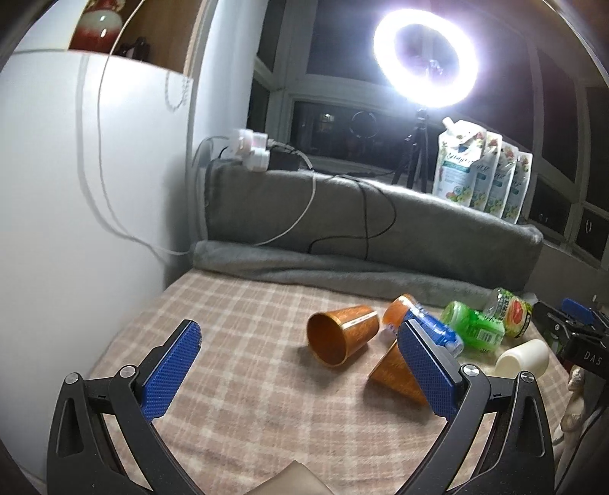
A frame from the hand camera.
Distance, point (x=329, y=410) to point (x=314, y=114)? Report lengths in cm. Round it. About 121 cm.
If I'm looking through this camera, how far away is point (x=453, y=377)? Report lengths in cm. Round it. Roughly 6 cm.
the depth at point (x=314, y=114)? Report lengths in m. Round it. Somewhere near 1.04 m.
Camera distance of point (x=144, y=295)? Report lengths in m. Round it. Somewhere near 0.36 m.
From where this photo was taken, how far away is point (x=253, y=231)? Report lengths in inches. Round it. 18 in.
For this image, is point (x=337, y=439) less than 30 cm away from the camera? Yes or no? yes
